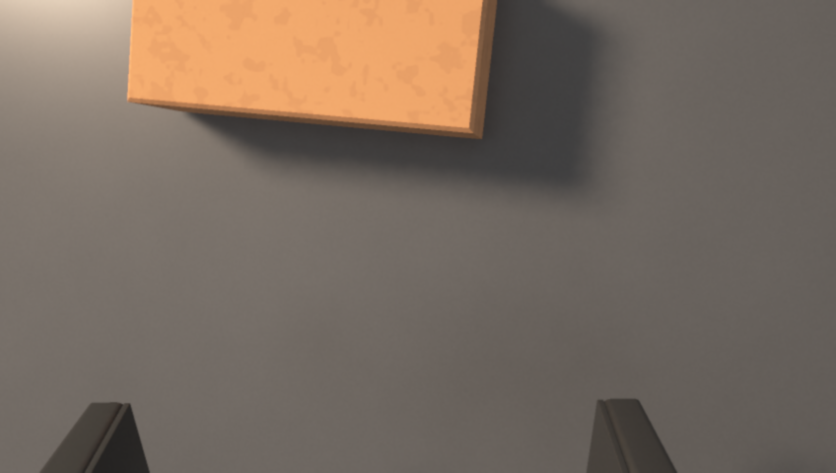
which way to nudge the arm for the spot at pixel x=654, y=16, left or right
=> right
What's the forward offset of the box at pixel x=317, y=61 from the fingertips along the tool axis? Give it in centimetres.
=> 4.1
Looking at the image, does the spot at pixel x=89, y=353 sit to the right of the end effector?
=> No.
Verify: TCP axis passes within 5 centimetres of the spot at pixel x=775, y=126.
=> No.
